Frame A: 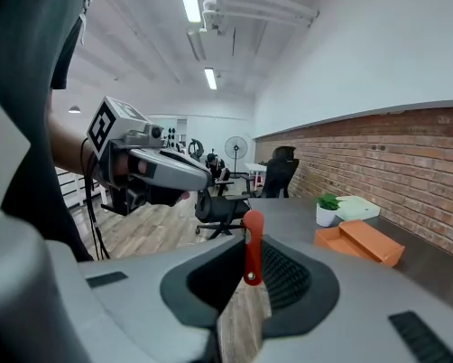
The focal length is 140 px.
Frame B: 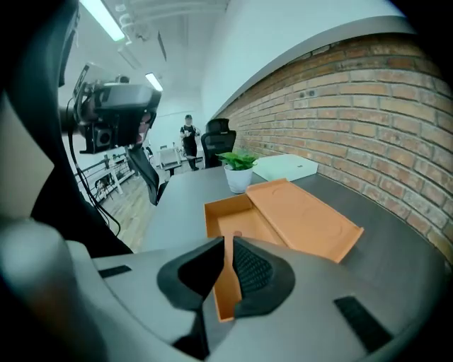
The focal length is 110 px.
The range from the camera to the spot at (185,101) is 359 centimeters.
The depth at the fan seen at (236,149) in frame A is 489 centimeters.
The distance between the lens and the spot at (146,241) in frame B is 23 centimeters.
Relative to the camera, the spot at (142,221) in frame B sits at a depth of 138 centimeters.
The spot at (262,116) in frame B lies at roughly 88 centimeters from the camera.
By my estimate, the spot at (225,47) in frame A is 180 centimeters from the camera.
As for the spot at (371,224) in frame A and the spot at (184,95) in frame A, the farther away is the spot at (184,95) in frame A.
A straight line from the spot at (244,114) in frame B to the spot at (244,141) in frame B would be 36 centimeters long.
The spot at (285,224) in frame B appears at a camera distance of 18 centimeters.
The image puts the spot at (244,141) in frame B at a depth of 137 centimeters.
